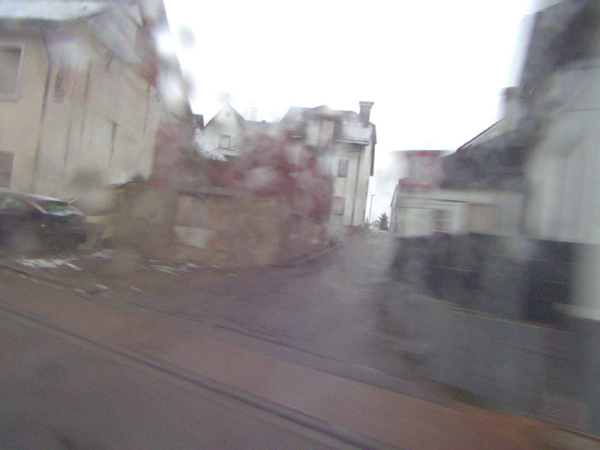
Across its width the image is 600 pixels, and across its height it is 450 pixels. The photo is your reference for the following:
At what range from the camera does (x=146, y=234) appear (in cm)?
1122

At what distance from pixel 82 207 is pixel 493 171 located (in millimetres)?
12639

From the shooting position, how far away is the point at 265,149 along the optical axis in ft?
35.5

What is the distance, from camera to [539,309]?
379cm

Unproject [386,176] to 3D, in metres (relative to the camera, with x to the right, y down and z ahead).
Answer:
(1.33, -0.72, 5.71)

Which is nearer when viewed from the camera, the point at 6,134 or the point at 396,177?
the point at 396,177

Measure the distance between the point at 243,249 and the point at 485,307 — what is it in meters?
7.65

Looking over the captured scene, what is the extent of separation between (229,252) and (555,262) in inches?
329

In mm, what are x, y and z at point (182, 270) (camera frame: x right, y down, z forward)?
(-3063, 1140, 9575)

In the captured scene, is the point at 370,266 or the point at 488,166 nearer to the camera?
the point at 488,166

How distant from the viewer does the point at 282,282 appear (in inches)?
344

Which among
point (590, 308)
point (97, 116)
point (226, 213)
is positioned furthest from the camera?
point (97, 116)

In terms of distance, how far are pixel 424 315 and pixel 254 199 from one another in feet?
22.3

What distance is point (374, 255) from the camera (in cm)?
1633

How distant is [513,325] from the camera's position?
377 centimetres

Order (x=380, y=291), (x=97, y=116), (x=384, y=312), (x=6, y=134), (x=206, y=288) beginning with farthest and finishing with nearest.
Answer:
(x=97, y=116) → (x=6, y=134) → (x=380, y=291) → (x=206, y=288) → (x=384, y=312)

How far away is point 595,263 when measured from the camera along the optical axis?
3.67 m

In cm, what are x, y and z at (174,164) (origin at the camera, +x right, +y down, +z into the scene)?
(-381, -176, 1118)

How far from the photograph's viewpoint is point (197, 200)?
11.1 m

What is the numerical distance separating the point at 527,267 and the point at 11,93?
15610 mm

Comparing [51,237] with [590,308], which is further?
[51,237]

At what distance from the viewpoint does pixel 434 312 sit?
15.8 feet

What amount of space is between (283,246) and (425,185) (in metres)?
6.75
